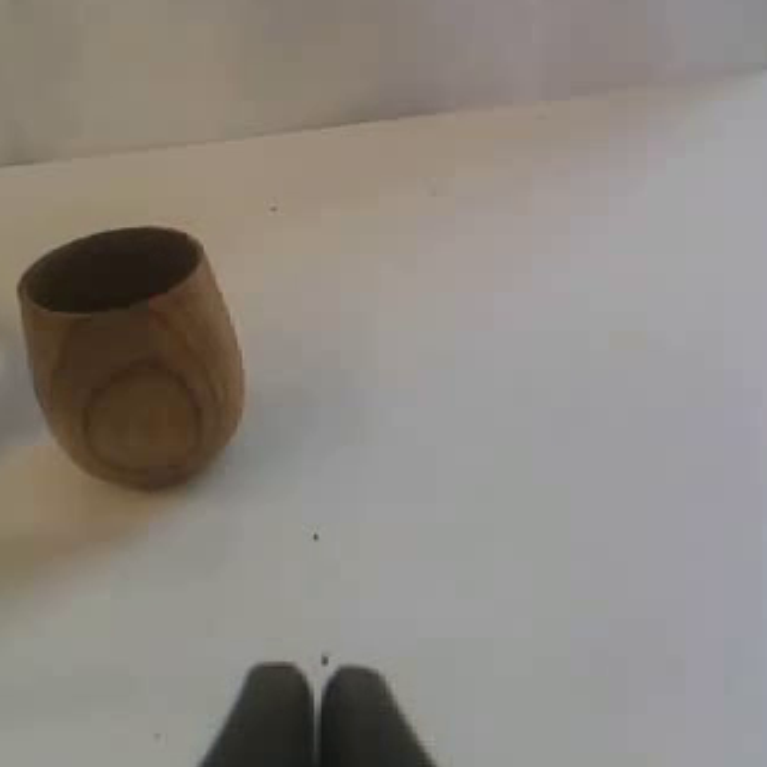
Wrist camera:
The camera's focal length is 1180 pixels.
[request] Ignore everything else; how wide is the wooden cup at pixel (128, 324)?
[reply] Width-wise, the wooden cup at pixel (128, 324) comes in at 77 mm.
